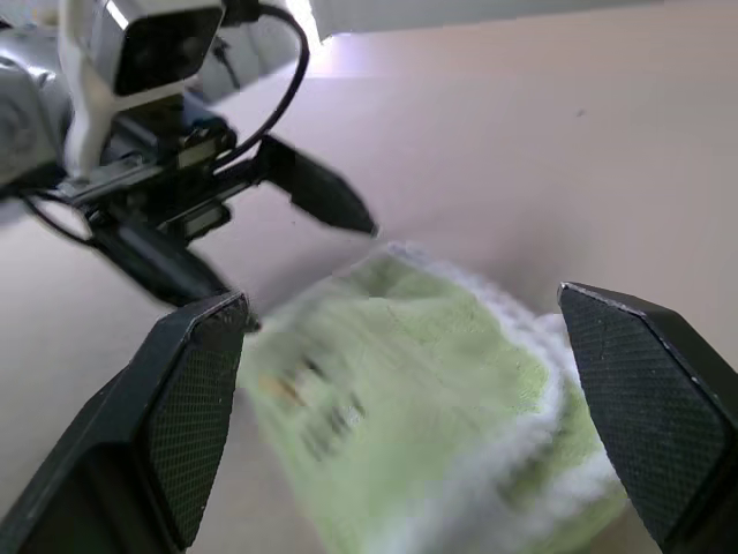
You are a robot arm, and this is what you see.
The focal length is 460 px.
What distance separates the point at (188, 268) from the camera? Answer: approx. 16.1 cm
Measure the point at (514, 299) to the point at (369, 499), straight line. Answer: approx. 11.5 cm
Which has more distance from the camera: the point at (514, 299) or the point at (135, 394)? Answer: the point at (514, 299)
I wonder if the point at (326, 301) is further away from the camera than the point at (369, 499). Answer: yes
